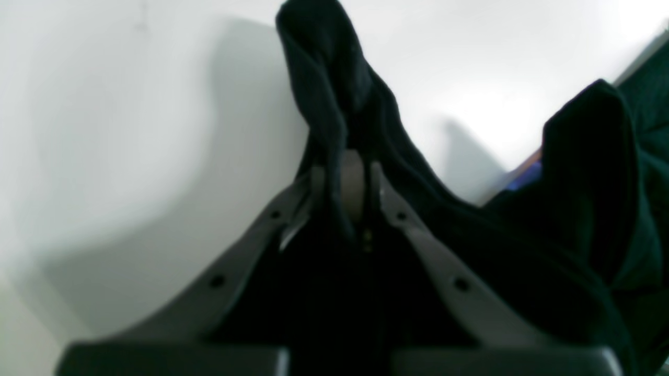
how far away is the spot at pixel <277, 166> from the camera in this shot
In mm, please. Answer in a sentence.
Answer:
The camera sees the spot at pixel <277, 166> at a depth of 115 mm.
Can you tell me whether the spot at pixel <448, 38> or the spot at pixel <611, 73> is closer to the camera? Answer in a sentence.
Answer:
Comparing how far the spot at pixel <448, 38> and the spot at pixel <611, 73> are from the camera, the nearer is the spot at pixel <448, 38>.
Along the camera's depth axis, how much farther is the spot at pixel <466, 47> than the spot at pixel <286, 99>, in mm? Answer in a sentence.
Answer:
The extra depth of the spot at pixel <466, 47> over the spot at pixel <286, 99> is 23 mm.
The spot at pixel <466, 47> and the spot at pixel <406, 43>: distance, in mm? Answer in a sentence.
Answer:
The distance separating the spot at pixel <466, 47> and the spot at pixel <406, 43> is roughly 32 mm.
